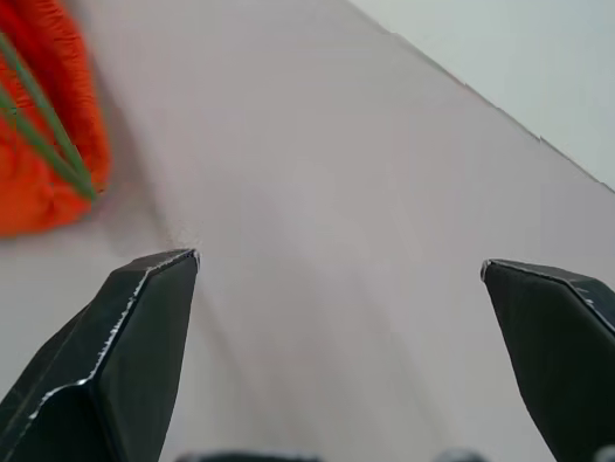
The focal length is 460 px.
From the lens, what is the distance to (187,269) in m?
0.098

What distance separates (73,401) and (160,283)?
0.083ft

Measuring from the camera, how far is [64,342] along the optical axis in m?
0.062

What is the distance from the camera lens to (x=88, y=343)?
2.41 inches

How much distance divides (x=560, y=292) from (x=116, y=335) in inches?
2.70

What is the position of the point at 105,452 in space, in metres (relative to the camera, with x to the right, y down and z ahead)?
(-0.027, 0.030, 0.062)

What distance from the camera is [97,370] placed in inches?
2.27

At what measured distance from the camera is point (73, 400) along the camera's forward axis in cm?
5.7

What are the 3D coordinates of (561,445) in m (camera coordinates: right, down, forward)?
(0.041, 0.035, 0.073)

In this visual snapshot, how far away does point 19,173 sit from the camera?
0.226m

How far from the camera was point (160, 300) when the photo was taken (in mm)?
78

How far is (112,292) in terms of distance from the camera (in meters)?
0.070

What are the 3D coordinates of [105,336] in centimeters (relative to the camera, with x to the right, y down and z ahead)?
(-2.7, 1.4, 6.2)

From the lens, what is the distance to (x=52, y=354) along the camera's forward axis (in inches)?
2.39
